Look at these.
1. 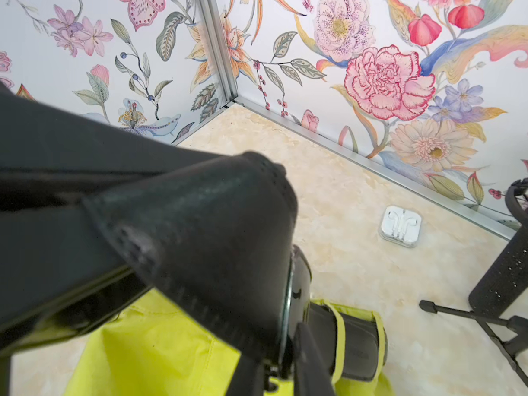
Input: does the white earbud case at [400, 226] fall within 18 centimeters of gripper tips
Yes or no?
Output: no
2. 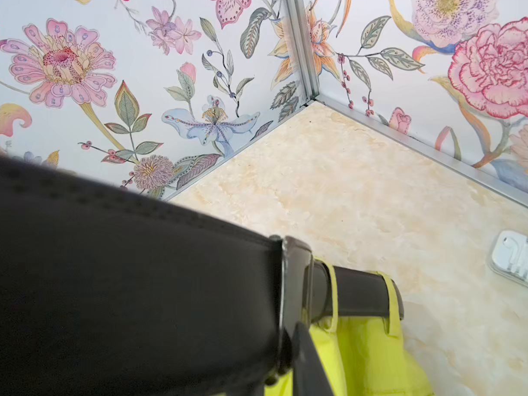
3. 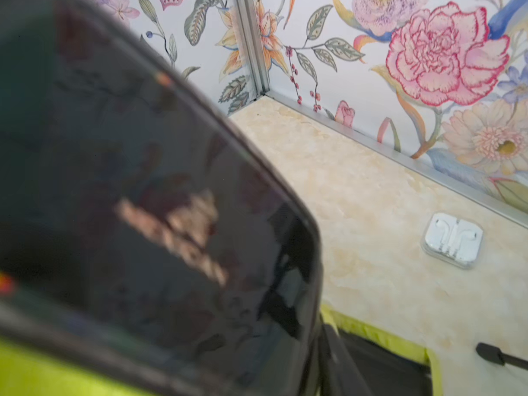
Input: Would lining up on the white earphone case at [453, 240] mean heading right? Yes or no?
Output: yes
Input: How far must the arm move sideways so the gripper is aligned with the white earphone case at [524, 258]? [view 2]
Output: right 29.8 centimeters
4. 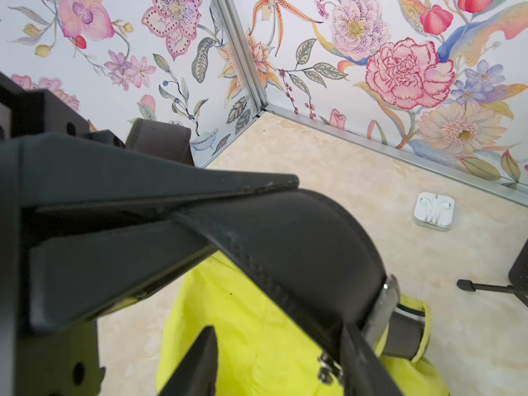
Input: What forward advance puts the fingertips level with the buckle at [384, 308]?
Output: ~0.8 centimeters
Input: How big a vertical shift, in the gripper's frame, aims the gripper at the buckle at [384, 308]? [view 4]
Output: up 0.7 centimeters
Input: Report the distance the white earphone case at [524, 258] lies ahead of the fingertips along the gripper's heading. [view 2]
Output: ~21.5 centimeters
